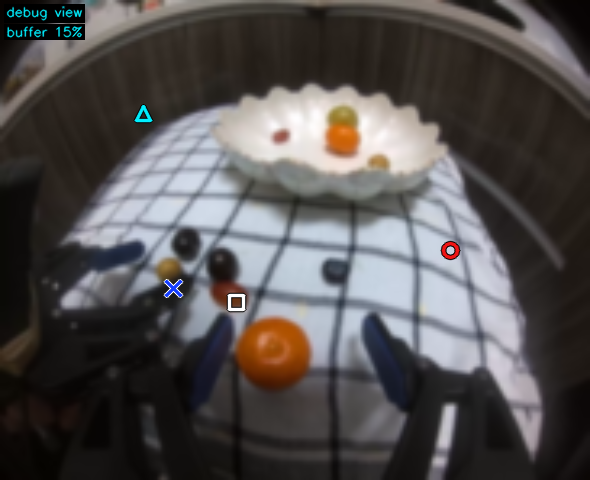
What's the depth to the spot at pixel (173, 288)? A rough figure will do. Approx. 13 cm.
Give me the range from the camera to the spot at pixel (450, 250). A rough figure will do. Approx. 19 cm.
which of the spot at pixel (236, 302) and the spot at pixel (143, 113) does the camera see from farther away The spot at pixel (143, 113).
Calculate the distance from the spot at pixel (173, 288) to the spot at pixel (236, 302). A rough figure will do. Approx. 5 cm.
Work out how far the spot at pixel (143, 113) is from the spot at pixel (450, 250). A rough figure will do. Approx. 72 cm.
